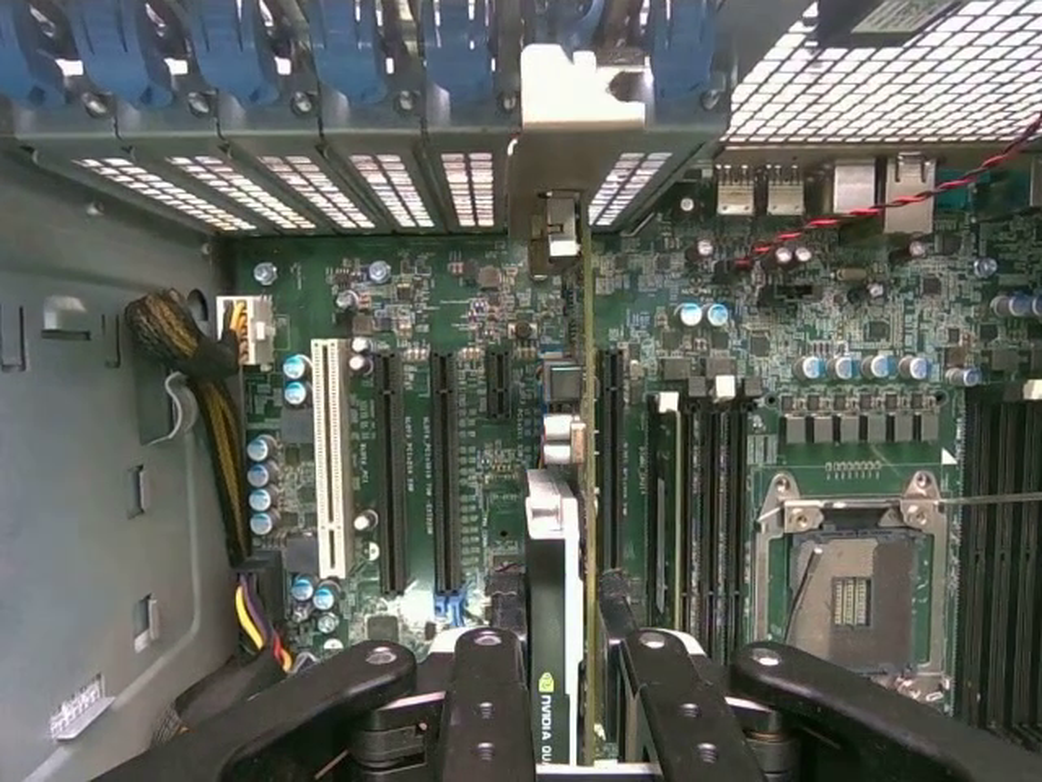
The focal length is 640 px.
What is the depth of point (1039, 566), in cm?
25.1
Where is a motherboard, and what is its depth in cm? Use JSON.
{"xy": [779, 440], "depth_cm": 24.4}
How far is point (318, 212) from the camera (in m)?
0.198
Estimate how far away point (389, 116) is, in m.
0.127
